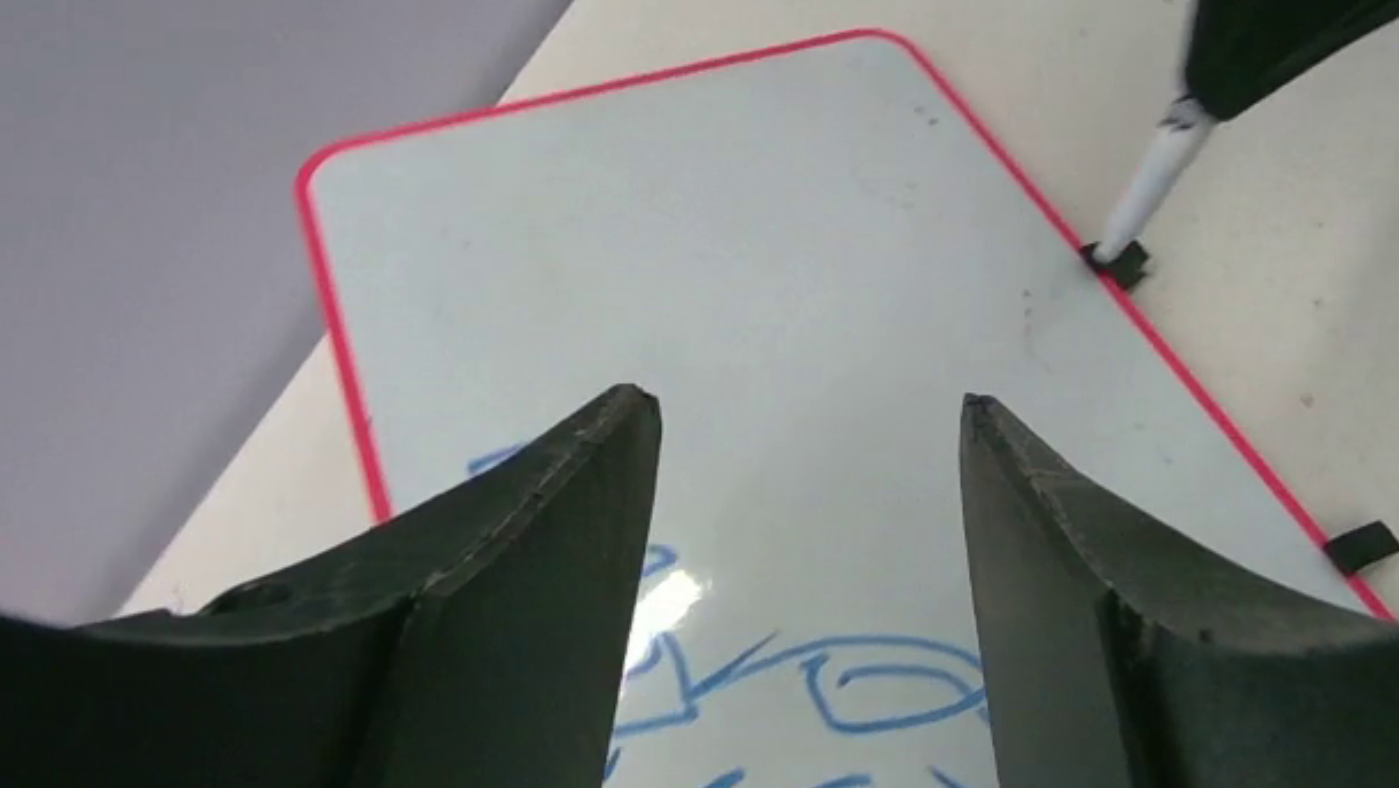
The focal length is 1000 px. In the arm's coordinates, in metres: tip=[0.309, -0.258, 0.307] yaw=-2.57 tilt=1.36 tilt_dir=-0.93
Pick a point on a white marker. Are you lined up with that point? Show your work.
White marker: pixel (1181, 132)
Where the gripper would land if lowered vertically: (1062, 652)
Offset right in the picture: about 0.063 m
Offset up in the picture: about 0.074 m
Picture right, in the arm's axes = (cos(yaw), sin(yaw)) = (cos(-2.57), sin(-2.57)) = (-0.841, -0.541)
Picture up, in the arm's axes = (-sin(yaw), cos(yaw)) = (0.541, -0.841)
Move = offset right * picture right + offset up * picture up = 0.063 * (-0.841, -0.541) + 0.074 * (0.541, -0.841) = (-0.013, -0.096) m
Goal = tip + move = (0.309, -0.258) + (-0.013, -0.096) = (0.296, -0.354) m
Length of the move = sqrt((-0.013)^2 + (-0.096)^2) = 0.097 m
Lined up (within 0.02 m)? 0.097 >= 0.02, so no
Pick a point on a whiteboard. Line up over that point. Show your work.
Whiteboard: pixel (743, 230)
Where the gripper would land if lowered vertically: (1062, 652)
Offset right in the picture: about -0.107 m
Offset up in the picture: about 0.163 m
Picture right, in the arm's axes = (cos(yaw), sin(yaw)) = (cos(-2.57), sin(-2.57)) = (-0.841, -0.541)
Picture up, in the arm's axes = (-sin(yaw), cos(yaw)) = (0.541, -0.841)
Move = offset right * picture right + offset up * picture up = -0.107 * (-0.841, -0.541) + 0.163 * (0.541, -0.841) = (0.178, -0.079) m
Goal = tip + move = (0.309, -0.258) + (0.178, -0.079) = (0.487, -0.337) m
Length of the move = sqrt(0.178^2 + (-0.079)^2) = 0.195 m
Already lined up (within 0.02 m)? 0.195 >= 0.02, so no
